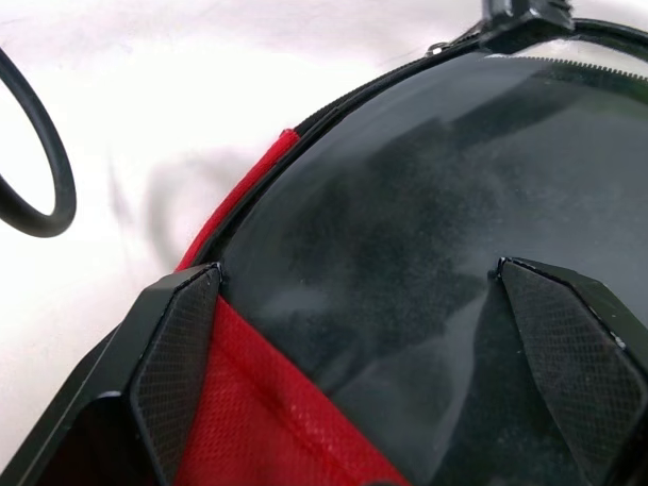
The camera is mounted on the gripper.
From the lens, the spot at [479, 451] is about 83 mm away.
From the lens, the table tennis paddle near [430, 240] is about 107 mm away.
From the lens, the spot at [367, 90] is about 126 mm away.
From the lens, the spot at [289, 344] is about 94 mm away.
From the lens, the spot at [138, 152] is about 142 mm away.
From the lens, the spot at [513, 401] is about 87 mm away.
